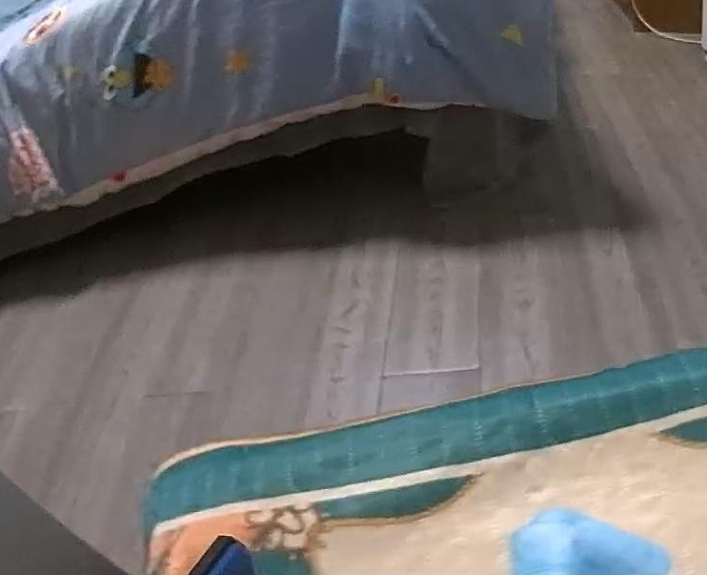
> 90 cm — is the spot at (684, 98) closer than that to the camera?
no
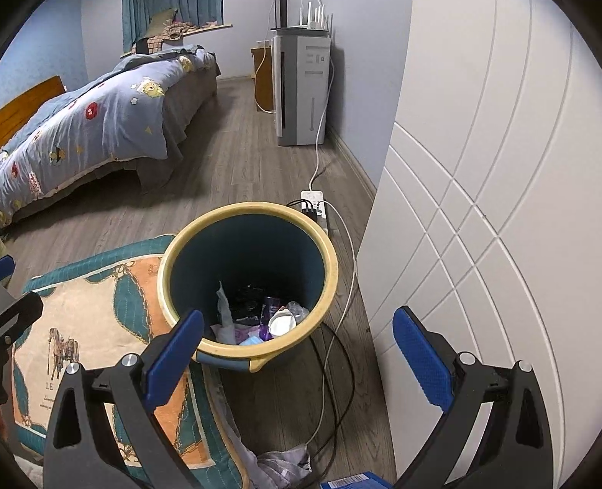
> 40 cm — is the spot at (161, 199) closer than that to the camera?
no
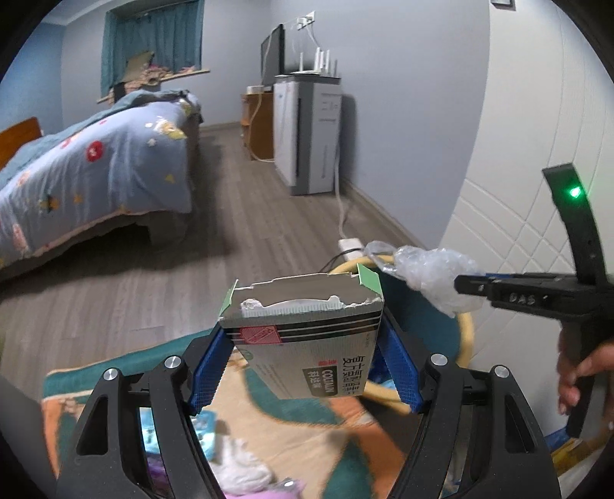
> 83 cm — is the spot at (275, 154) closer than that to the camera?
no
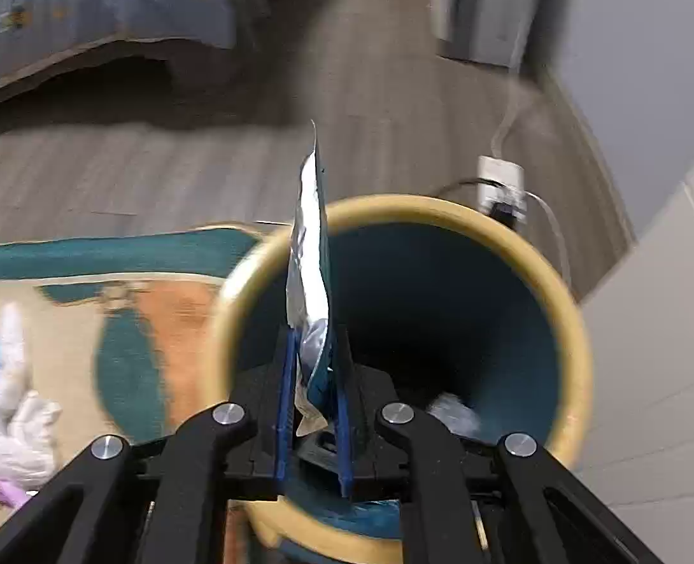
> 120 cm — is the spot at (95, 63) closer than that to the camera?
yes
